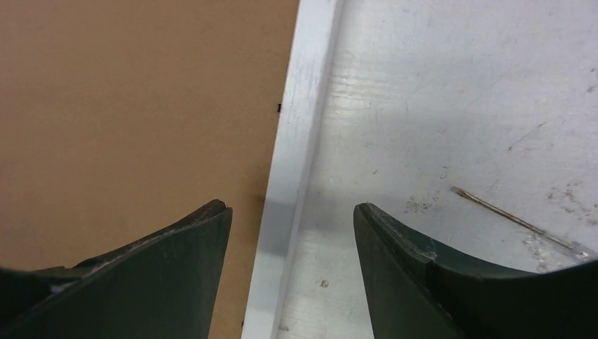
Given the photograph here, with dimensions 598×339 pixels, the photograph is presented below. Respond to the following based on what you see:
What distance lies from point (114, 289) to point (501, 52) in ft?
0.62

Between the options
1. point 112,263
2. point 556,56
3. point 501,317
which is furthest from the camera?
point 556,56

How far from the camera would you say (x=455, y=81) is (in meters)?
0.16

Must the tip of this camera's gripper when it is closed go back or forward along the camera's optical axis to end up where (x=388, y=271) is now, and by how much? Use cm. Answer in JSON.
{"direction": "back", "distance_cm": 5.4}

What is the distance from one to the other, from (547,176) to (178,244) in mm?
182

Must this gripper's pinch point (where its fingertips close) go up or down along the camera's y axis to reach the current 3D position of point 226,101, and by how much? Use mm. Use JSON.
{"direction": "up", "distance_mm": 55}

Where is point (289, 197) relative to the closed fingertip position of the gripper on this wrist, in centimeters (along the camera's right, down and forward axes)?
(-0.1, -0.3, 1.4)

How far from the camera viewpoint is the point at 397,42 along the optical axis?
0.16m

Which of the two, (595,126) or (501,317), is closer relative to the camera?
(501,317)

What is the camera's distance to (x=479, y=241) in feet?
0.56

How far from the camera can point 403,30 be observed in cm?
16.3

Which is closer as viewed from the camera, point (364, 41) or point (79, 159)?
point (364, 41)

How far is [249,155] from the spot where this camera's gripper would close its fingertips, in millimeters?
41

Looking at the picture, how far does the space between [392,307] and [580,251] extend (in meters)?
0.14

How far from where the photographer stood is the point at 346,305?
193mm

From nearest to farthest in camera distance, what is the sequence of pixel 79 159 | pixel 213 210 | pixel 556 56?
pixel 213 210 < pixel 556 56 < pixel 79 159

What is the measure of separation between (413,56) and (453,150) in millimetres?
55

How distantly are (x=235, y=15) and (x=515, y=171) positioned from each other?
0.559 feet

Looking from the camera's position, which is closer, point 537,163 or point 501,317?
point 501,317

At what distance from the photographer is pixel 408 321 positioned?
0.08m

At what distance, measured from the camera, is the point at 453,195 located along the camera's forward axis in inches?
6.71

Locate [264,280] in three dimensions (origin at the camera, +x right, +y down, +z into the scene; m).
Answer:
(-0.019, 0.064, 0.174)

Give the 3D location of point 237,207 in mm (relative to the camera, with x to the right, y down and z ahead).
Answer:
(-34, 22, 177)

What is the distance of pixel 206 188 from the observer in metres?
0.18

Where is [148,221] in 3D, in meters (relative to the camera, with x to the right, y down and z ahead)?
(-0.094, 0.033, 0.192)

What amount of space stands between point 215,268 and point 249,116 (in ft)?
0.27

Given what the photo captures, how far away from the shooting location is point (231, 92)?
0.547ft
